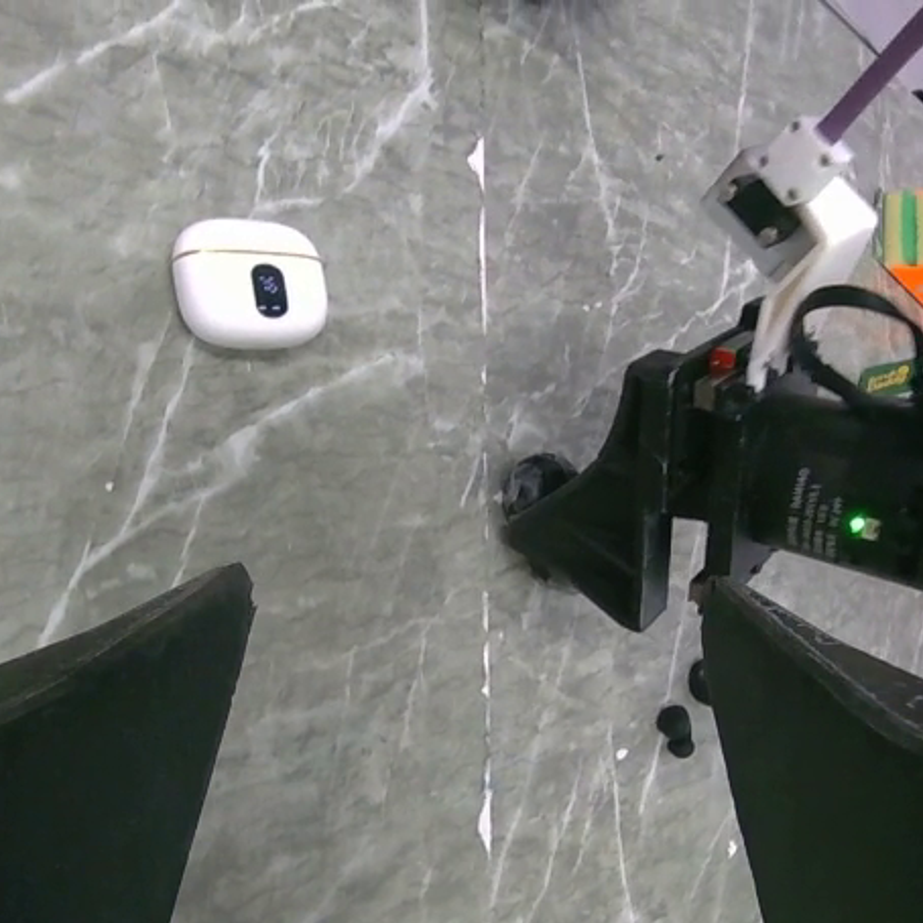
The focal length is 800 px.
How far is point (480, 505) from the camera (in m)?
0.354
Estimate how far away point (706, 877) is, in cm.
42.1
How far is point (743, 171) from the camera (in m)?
0.248
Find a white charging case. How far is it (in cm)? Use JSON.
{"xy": [249, 275], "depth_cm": 27.1}
